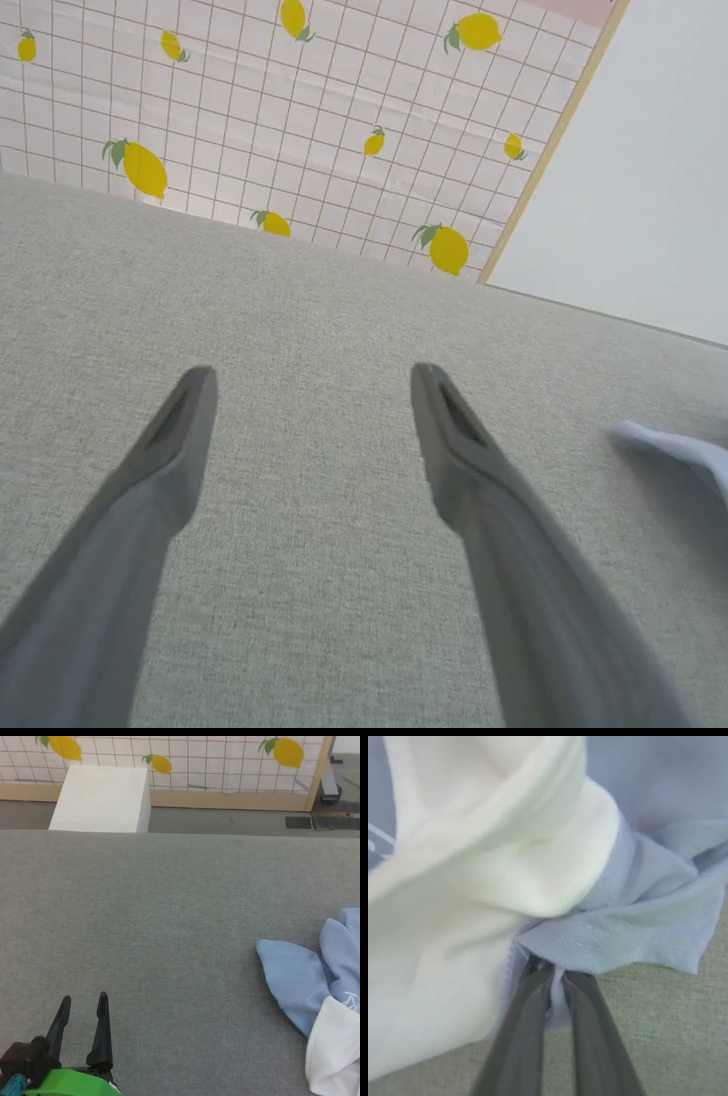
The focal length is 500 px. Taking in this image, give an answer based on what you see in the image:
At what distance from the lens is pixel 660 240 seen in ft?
3.94

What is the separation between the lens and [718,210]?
1.16 meters

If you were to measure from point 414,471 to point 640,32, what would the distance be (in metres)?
1.07

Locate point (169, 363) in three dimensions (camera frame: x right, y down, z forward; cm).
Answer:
(-10.0, -0.1, 24.2)

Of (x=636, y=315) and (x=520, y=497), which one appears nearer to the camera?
(x=520, y=497)

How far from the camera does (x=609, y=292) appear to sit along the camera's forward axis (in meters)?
1.28

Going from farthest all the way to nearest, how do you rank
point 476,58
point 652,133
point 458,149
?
point 652,133 → point 458,149 → point 476,58

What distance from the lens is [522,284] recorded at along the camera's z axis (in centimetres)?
124.4

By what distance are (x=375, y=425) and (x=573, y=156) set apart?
1.02 meters

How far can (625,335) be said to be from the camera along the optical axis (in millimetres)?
477

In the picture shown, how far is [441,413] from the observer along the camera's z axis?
93mm

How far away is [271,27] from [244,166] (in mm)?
221

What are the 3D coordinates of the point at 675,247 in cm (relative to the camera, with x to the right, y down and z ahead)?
(71.0, -26.9, 121.4)

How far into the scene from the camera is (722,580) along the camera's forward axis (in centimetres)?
25.6

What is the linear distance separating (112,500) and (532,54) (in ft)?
3.04

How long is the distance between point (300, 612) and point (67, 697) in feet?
0.45

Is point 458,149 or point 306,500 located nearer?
point 306,500

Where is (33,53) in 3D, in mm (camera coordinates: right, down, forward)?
(-533, -508, 704)

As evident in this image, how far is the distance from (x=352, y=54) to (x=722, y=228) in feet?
3.10

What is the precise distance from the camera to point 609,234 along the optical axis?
1.18 metres

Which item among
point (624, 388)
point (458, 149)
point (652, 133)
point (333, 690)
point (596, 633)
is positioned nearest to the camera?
point (596, 633)

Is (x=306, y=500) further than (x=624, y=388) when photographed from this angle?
No

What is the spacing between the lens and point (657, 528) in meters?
0.27
